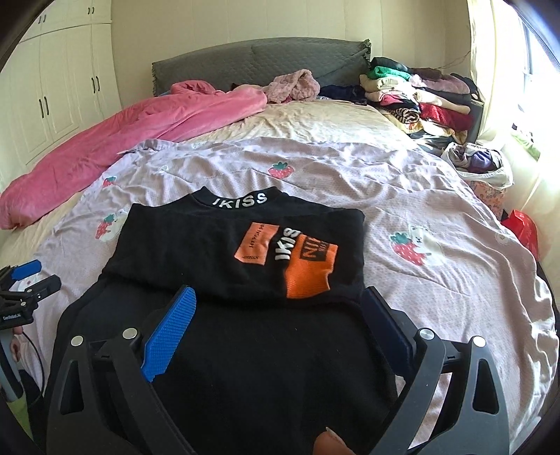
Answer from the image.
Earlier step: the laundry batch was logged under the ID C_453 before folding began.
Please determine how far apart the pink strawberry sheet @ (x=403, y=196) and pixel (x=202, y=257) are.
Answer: 34.6 centimeters
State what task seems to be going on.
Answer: Robotic grippers seem to be folding a piece of clothing on a bed.
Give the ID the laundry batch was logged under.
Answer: The laundry batch was logged under the ID C_453.
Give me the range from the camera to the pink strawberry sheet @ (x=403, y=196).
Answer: 34.1 centimeters
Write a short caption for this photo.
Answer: Robot arms folding clothing on a bed
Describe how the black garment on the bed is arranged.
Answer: It is partly folded, with its upper part folded over and the rest spread out flat.
